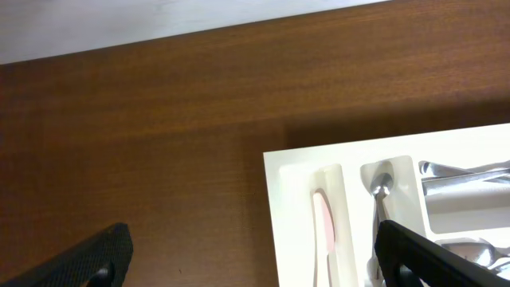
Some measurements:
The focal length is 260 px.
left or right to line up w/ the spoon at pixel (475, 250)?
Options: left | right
right

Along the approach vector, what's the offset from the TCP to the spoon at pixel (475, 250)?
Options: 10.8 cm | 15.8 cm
15.8 cm

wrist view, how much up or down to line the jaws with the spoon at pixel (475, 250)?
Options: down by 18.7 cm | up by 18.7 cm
down by 18.7 cm

